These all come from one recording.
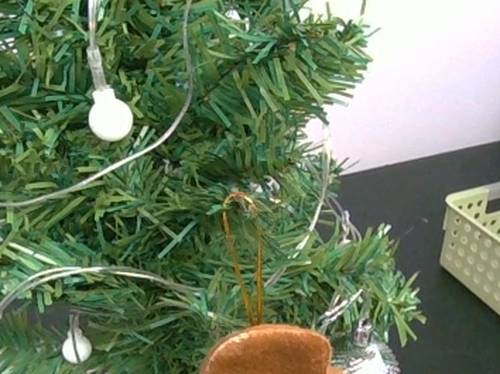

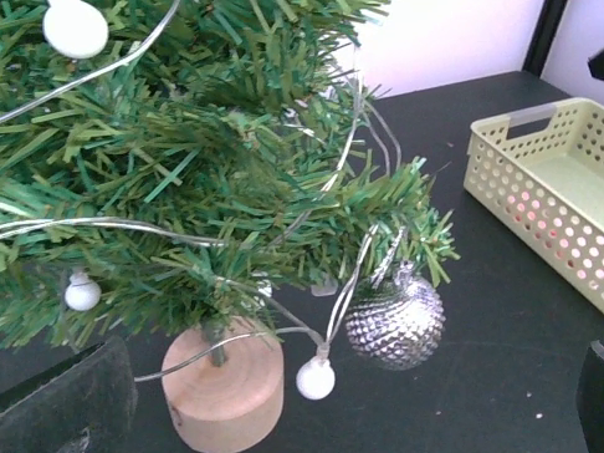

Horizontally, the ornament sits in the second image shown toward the right.
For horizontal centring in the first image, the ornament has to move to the right.
